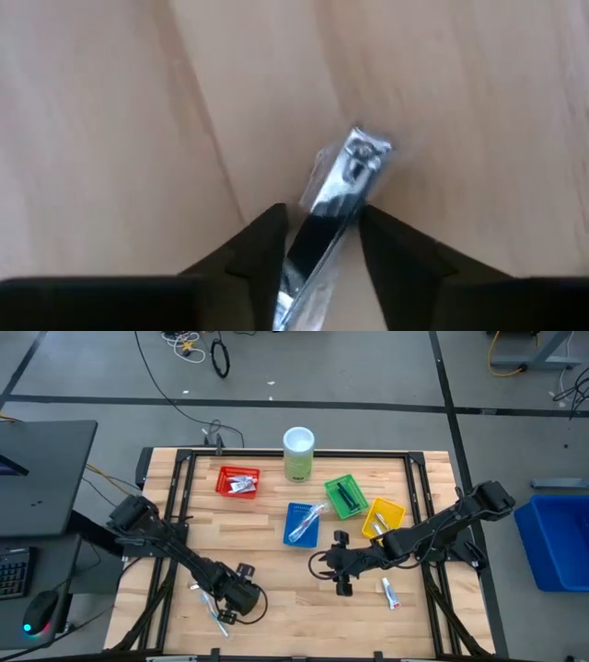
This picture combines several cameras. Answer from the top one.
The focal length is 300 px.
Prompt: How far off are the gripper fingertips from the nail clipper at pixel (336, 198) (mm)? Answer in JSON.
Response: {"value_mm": 15}

